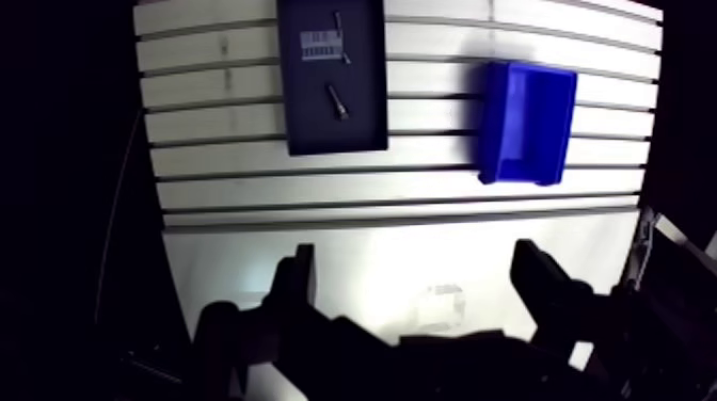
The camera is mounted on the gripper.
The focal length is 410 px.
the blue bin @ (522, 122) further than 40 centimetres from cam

yes

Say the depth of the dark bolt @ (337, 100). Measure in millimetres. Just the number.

495

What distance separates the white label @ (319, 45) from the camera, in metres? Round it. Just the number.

0.47

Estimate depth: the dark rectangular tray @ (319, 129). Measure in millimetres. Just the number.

518

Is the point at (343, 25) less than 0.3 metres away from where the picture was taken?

no

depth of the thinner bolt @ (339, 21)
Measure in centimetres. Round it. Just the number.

46

